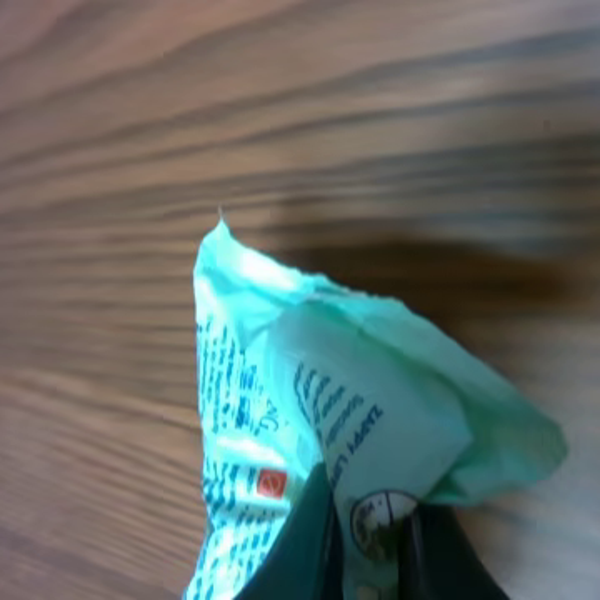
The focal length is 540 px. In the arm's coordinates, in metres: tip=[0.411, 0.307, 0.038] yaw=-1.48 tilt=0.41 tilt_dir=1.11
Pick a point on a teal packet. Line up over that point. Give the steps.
Teal packet: at (340, 384)
Where the gripper would land: (370, 496)
Offset right in the image: about -0.004 m
Offset up in the image: about 0.021 m
Image right, in the arm's axes = (cos(yaw), sin(yaw)) = (cos(-1.48), sin(-1.48)) = (0.091, -0.996)
Image up, in the arm's axes = (-sin(yaw), cos(yaw)) = (0.996, 0.091)
Move = offset right * image right + offset up * image up = -0.004 * (0.091, -0.996) + 0.021 * (0.996, 0.091) = (0.021, 0.006) m
Goal = tip + move = (0.411, 0.307) + (0.021, 0.006) = (0.432, 0.313) m
Length of the move = sqrt(0.021^2 + 0.006^2) = 0.022 m
Lined up before the move (within 0.02 m)? 0.022 >= 0.02, so no
